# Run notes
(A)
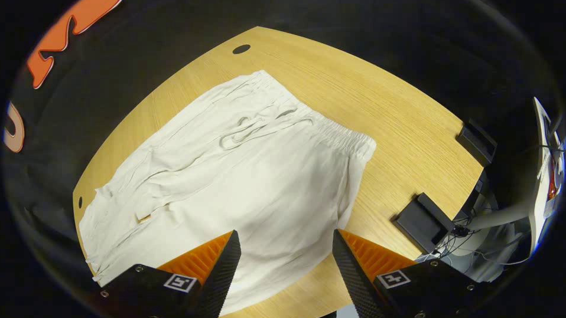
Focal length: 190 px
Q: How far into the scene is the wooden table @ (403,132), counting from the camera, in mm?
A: 236 millimetres
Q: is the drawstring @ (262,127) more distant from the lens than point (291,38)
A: no
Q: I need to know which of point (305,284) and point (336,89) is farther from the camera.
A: point (336,89)
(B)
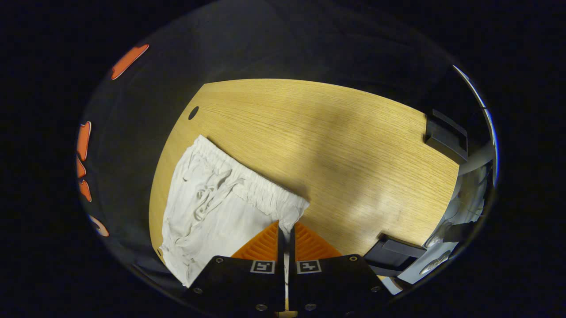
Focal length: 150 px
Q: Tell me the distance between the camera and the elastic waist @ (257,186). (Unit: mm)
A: 176 millimetres
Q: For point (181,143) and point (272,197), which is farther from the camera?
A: point (181,143)
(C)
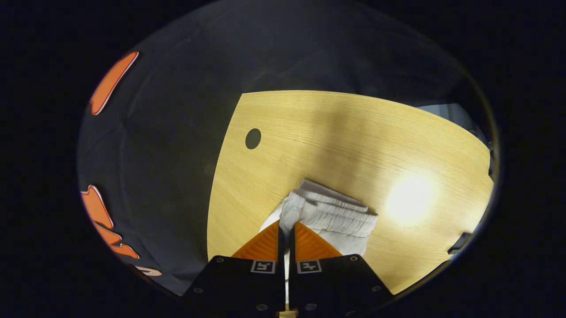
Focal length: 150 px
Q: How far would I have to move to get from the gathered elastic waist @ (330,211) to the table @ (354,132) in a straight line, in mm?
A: 133 millimetres
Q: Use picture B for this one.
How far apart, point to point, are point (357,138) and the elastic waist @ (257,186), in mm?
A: 141 millimetres
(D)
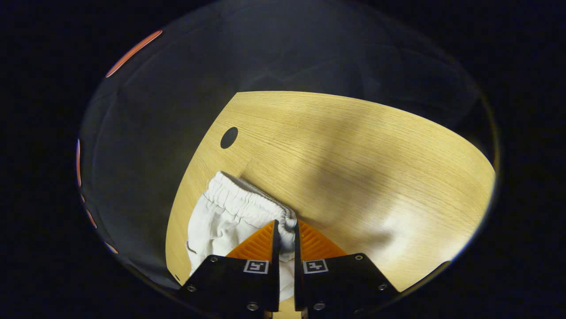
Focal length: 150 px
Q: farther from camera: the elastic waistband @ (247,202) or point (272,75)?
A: point (272,75)
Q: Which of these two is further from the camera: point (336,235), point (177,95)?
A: point (177,95)
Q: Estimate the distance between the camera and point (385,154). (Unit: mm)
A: 123 millimetres
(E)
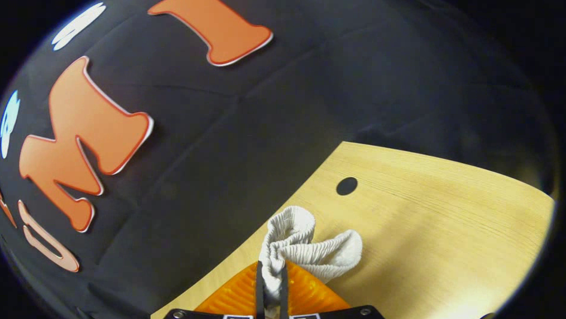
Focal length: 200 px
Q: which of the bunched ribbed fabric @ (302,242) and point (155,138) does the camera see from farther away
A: point (155,138)
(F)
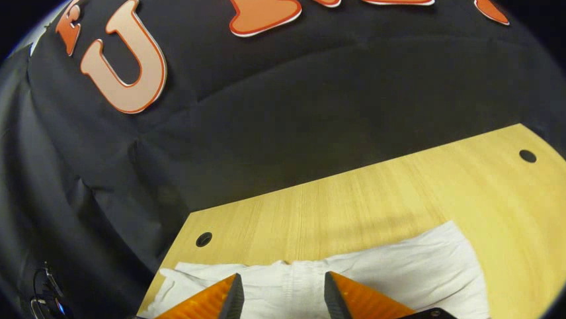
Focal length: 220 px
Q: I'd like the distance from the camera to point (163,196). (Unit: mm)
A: 614 millimetres
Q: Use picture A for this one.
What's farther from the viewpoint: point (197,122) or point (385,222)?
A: point (197,122)
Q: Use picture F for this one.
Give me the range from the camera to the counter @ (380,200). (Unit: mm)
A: 375 millimetres
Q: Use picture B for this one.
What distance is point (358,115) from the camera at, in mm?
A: 156 millimetres
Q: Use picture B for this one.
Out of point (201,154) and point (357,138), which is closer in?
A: point (357,138)
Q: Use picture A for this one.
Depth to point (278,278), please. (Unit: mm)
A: 184 millimetres
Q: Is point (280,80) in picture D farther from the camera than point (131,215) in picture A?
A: yes
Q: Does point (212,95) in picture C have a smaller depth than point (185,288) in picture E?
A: yes
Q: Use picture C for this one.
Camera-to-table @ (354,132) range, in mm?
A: 189 millimetres
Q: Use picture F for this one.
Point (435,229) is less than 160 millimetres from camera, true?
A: no
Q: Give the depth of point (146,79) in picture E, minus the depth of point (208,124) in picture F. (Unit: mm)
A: -145 millimetres
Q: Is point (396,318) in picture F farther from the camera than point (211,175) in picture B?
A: no
